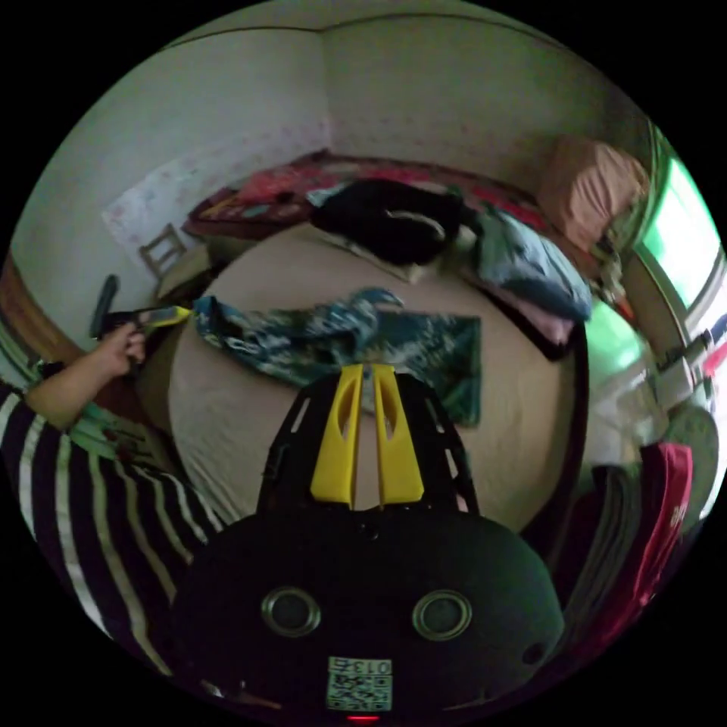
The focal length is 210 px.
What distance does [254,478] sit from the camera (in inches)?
11.14

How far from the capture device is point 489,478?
0.27 meters

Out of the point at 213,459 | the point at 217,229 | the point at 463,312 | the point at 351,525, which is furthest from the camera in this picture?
the point at 217,229

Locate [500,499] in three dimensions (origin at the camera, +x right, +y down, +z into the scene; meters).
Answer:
(0.206, 0.199, 0.255)

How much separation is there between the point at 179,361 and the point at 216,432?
21.9 cm

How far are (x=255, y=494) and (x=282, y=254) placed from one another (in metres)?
0.58

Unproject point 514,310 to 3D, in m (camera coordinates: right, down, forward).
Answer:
(0.328, -0.135, 0.395)

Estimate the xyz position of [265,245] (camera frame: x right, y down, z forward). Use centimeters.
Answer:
(-32.3, -39.7, 56.1)

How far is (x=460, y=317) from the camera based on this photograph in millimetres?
400

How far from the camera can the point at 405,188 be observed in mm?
439

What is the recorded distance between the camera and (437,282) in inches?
17.59

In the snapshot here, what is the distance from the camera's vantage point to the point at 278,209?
2.798ft

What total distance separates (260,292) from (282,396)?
11.28 inches

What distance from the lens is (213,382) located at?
355mm

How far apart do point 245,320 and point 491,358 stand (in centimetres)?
49.2

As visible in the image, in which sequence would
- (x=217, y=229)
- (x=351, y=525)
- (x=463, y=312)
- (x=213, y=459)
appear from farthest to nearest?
(x=217, y=229) > (x=463, y=312) > (x=213, y=459) > (x=351, y=525)

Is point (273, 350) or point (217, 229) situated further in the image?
point (217, 229)

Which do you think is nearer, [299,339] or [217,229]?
[299,339]

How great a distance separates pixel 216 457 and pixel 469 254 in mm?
662

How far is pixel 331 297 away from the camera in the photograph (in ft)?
1.43

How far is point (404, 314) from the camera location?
407 millimetres

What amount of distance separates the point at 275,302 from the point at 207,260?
1.27 m
